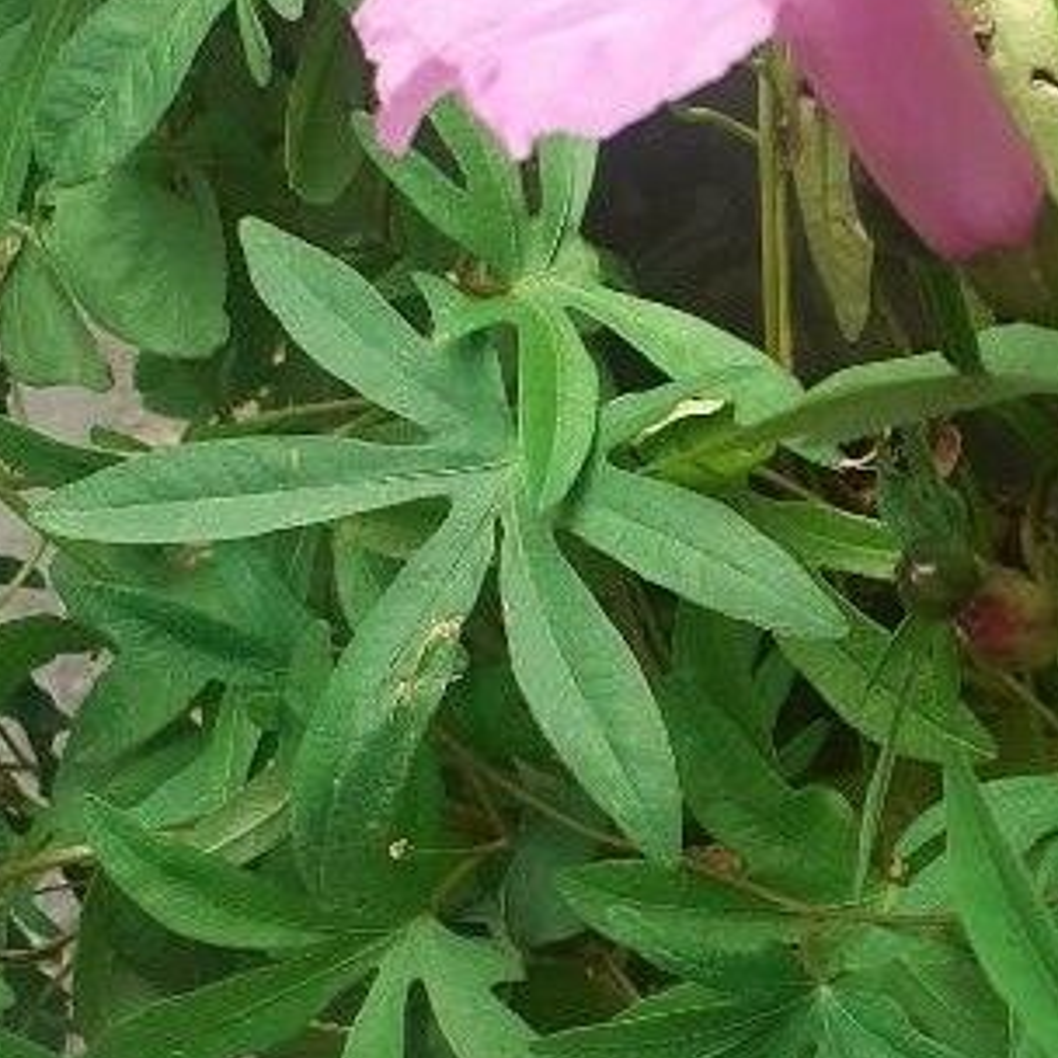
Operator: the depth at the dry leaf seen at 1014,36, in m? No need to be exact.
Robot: About 0.43 m.
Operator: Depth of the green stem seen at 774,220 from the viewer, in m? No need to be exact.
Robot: About 0.45 m.
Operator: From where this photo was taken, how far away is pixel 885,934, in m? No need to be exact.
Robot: About 0.42 m.
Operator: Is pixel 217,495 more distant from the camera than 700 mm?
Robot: No.
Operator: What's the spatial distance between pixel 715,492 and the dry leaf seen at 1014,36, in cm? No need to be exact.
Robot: About 6 cm.
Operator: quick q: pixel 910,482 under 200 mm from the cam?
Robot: No.
